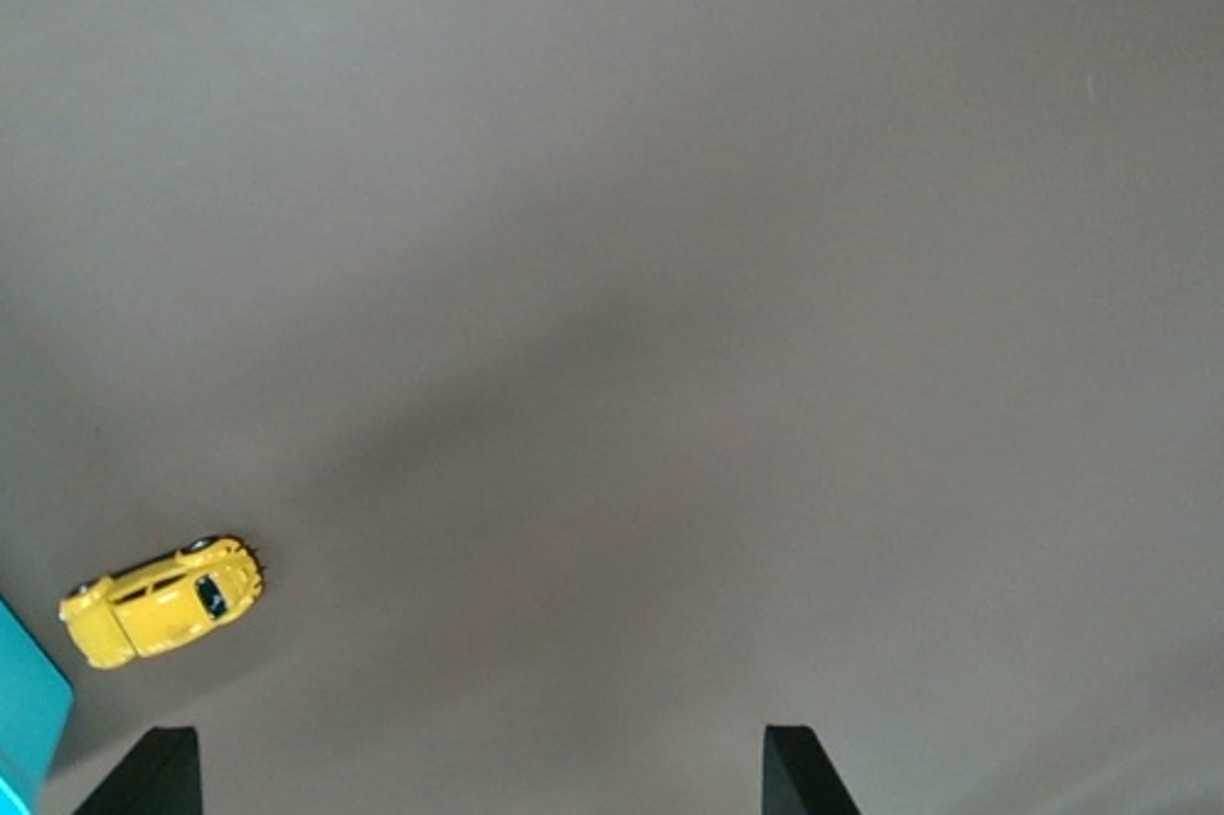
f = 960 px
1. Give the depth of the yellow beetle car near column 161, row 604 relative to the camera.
500 mm
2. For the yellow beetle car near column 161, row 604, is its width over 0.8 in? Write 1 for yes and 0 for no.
1
